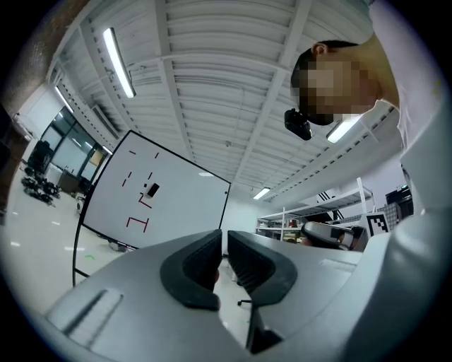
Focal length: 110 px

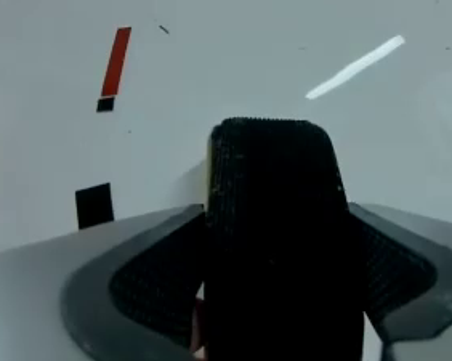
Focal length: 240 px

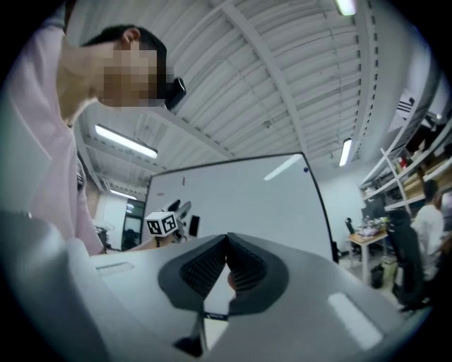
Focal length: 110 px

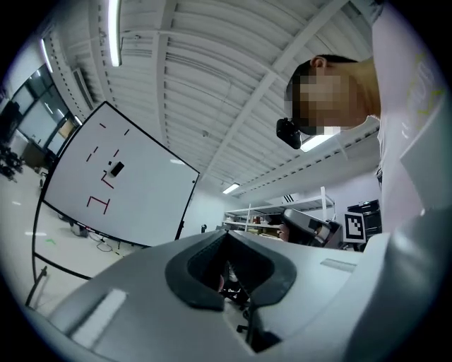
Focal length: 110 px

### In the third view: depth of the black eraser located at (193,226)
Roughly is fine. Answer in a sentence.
Its depth is about 2 feet.

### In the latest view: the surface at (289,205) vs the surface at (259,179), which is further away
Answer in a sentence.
The surface at (259,179) sits farther back.

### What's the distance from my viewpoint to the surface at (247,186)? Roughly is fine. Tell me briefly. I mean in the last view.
Approximately 13 feet.

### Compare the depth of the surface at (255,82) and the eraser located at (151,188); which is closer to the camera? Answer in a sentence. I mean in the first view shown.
The eraser located at (151,188) is the nearer one.

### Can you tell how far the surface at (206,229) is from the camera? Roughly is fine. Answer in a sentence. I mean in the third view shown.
I'd estimate 2 feet.

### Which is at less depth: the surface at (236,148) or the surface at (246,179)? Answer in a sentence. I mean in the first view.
I'd say the surface at (236,148).

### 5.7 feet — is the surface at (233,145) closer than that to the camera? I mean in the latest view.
no

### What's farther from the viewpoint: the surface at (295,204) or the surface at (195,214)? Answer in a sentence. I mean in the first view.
It would be the surface at (295,204).

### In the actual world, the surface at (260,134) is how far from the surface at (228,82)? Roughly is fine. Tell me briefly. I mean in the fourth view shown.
Around 4 feet, point to point.

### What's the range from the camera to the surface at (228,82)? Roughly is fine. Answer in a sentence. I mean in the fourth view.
It's roughly 4 feet from the lens.

